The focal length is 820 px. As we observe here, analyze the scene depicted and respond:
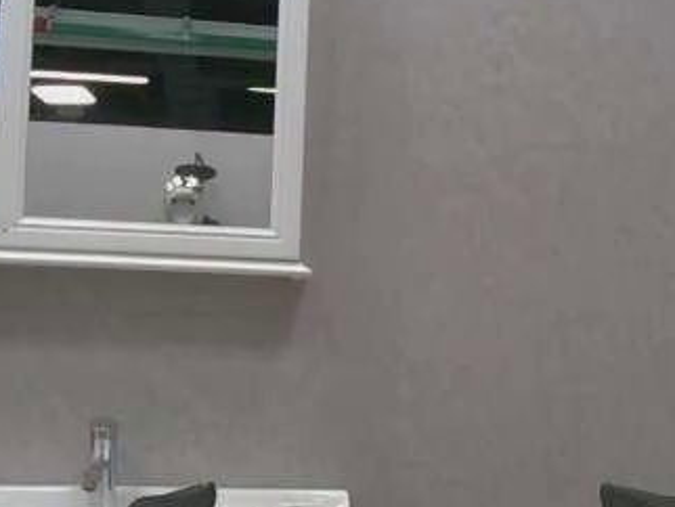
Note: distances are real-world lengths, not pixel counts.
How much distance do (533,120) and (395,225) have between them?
31.0cm

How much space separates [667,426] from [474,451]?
361 millimetres

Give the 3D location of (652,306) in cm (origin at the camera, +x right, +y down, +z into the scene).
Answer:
(56.8, 9.7, 144.7)

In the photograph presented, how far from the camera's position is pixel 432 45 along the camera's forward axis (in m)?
1.433

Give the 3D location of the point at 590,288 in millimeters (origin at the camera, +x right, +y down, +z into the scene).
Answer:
(449, 62, 1437)

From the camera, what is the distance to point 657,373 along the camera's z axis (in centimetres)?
144.1

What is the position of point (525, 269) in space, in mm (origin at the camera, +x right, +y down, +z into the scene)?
(330, 29, 1427)

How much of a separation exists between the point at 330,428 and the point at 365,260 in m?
0.293

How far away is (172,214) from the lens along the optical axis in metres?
1.307

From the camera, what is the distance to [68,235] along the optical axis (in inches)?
49.15

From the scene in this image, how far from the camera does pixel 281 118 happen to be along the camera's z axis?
129.6cm

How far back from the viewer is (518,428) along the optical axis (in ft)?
4.628

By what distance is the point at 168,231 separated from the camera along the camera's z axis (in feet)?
4.171

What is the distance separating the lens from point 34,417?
1.336 metres

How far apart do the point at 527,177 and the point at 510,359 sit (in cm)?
32.2

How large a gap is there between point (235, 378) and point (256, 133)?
15.95 inches

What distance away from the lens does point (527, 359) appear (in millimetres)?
1419

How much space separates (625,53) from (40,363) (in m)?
1.141
